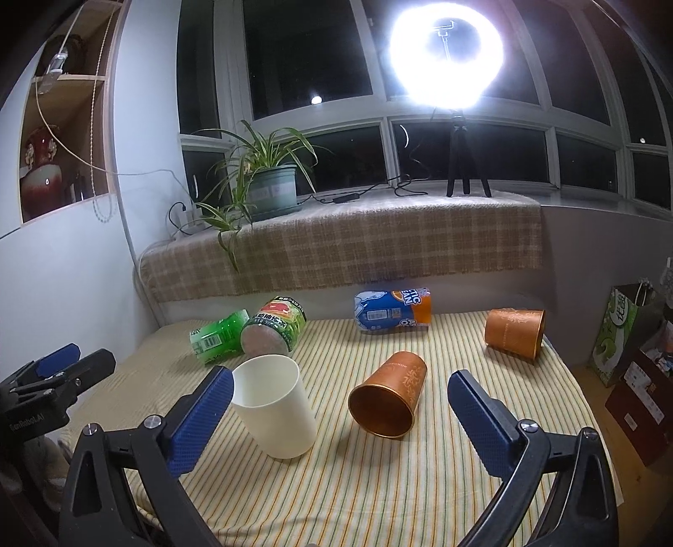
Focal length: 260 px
Operator: Determine the distance from the orange cup located at (x=389, y=406) to the surface at (x=284, y=508).
Robot: 159 mm
Operator: Taking depth into account, what's the distance between the surface at (x=180, y=240) and the surface at (x=223, y=169)?
Robot: 649 mm
Operator: Tell me the distance from the camera to the orange cup located at (x=389, y=406).
Robot: 269 mm
